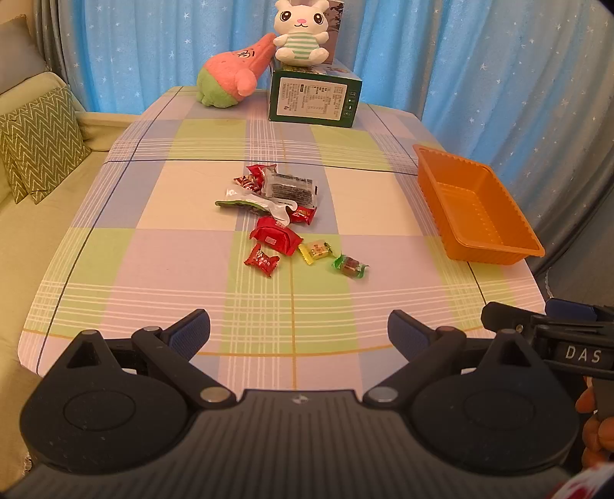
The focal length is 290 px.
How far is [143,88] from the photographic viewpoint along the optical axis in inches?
39.63

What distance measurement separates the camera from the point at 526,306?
0.367 m

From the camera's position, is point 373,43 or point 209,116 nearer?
point 209,116

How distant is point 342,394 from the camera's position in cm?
6.0

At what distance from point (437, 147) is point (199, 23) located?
88.9 centimetres

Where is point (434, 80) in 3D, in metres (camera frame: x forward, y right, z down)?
(0.790, 0.467, -0.556)

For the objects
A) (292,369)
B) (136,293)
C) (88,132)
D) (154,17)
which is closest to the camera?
(292,369)

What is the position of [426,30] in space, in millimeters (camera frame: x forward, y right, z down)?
(636, 393, -651)

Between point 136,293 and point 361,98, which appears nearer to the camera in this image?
point 136,293

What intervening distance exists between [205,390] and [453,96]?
1.126 metres

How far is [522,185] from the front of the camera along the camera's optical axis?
959 mm

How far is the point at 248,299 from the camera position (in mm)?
327

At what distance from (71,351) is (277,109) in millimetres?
643

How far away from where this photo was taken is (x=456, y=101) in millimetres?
841

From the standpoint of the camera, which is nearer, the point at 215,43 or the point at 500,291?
the point at 500,291

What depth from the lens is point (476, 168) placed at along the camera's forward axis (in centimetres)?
53.9

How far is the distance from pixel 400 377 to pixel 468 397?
20mm

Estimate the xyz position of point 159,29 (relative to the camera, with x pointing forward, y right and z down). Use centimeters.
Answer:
(78.3, -54.0, -82.7)

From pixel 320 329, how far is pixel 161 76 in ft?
3.845

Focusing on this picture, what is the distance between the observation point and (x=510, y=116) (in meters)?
0.785

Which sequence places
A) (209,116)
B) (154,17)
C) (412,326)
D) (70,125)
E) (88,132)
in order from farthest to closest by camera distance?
(88,132)
(70,125)
(154,17)
(209,116)
(412,326)

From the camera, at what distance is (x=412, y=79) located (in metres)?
0.794

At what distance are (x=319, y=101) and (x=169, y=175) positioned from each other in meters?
0.376
